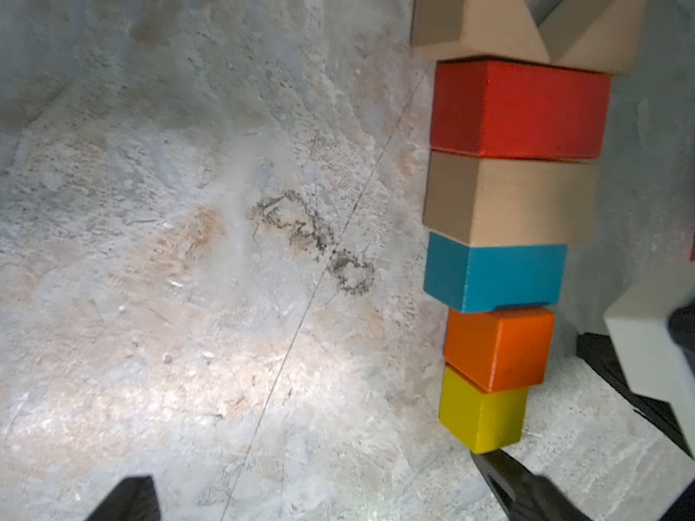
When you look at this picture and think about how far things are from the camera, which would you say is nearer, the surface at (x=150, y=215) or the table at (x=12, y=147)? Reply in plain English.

Looking at the surface at (x=150, y=215) and the table at (x=12, y=147), what sits nearer the lens is the table at (x=12, y=147).

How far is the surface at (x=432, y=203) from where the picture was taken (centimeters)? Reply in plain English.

The surface at (x=432, y=203) appears at a camera distance of 19.4 cm.

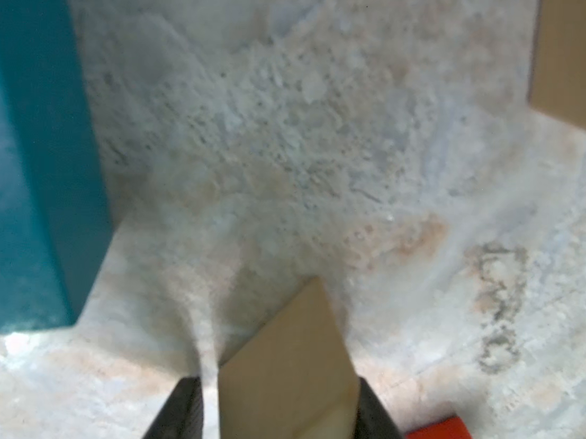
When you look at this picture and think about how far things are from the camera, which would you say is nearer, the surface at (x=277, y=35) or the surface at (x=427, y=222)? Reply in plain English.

Looking at the surface at (x=277, y=35) and the surface at (x=427, y=222), what sits nearer the lens is the surface at (x=277, y=35).

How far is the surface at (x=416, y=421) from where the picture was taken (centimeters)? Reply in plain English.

The surface at (x=416, y=421) appears at a camera distance of 13.4 cm.

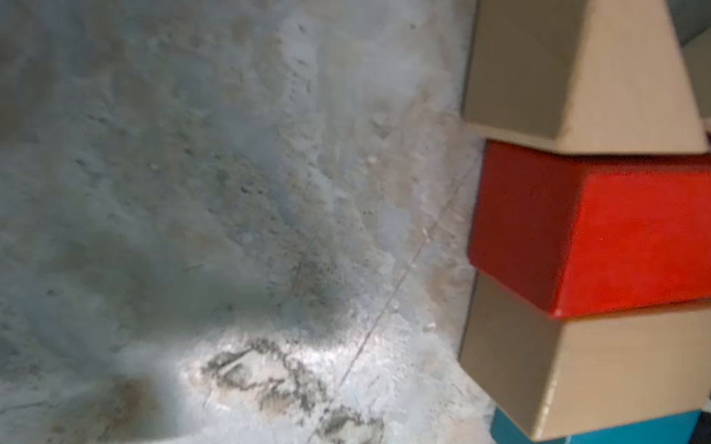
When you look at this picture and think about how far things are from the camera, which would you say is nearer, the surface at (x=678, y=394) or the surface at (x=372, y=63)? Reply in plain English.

Looking at the surface at (x=678, y=394) and the surface at (x=372, y=63), what sits nearer the lens is the surface at (x=372, y=63).

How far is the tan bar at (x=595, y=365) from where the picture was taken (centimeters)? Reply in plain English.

The tan bar at (x=595, y=365) appears at a camera distance of 10.7 cm.

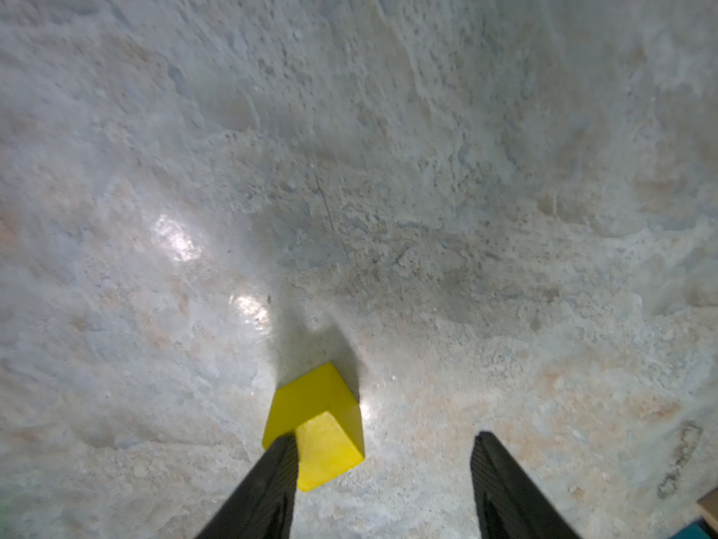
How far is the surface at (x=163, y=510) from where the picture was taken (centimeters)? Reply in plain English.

The surface at (x=163, y=510) appears at a camera distance of 13.3 cm.

